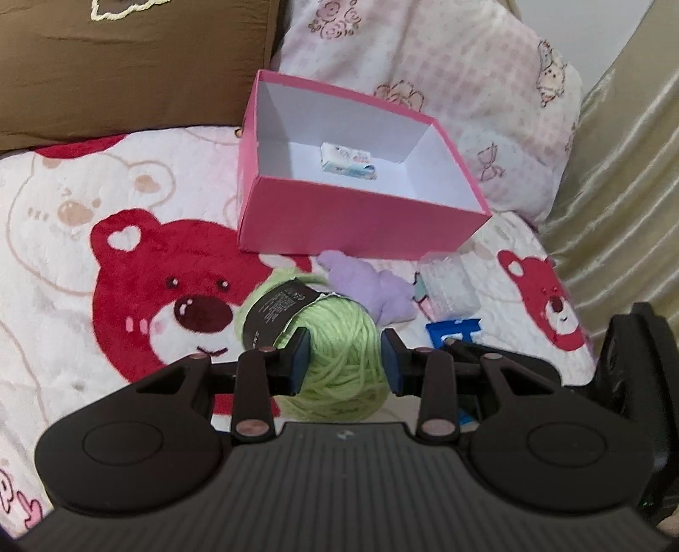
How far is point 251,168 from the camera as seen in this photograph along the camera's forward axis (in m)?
0.26

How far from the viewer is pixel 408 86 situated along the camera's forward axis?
431 mm

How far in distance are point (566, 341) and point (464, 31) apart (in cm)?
54.5

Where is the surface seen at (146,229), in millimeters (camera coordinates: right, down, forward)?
(-201, -33, 280)

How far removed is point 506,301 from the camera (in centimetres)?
43.7

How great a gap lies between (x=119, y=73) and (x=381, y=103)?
0.36 meters

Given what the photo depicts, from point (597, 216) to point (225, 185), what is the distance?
97.4 centimetres

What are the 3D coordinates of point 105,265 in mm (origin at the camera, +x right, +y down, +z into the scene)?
(-226, 4, 242)

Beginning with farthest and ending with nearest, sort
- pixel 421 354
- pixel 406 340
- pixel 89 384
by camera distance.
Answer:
pixel 406 340 > pixel 89 384 > pixel 421 354

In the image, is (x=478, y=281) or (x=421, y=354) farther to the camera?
(x=478, y=281)

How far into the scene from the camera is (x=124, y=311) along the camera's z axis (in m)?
0.23

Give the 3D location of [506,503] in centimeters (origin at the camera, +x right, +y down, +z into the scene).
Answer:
(2.8, 4.2, 3.7)

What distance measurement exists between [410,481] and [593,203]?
1.02 m

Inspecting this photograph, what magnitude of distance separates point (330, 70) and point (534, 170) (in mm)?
434

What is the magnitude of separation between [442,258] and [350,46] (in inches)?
12.66

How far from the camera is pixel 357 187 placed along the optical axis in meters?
0.44

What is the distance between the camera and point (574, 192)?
756 millimetres

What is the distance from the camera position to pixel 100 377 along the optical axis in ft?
0.61

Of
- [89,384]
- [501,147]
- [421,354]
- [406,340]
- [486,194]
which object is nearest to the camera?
[421,354]

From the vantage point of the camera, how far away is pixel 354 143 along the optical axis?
46.6cm

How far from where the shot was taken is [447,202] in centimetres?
42.5

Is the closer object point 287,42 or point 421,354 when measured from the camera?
point 421,354
